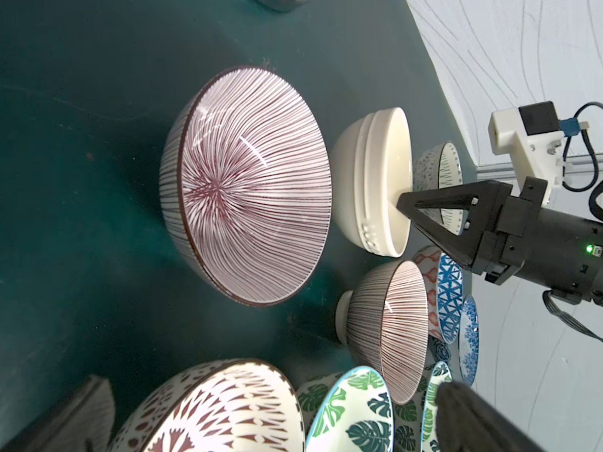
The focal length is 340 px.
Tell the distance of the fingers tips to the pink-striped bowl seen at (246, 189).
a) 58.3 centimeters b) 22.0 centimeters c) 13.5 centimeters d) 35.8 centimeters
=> c) 13.5 centimeters
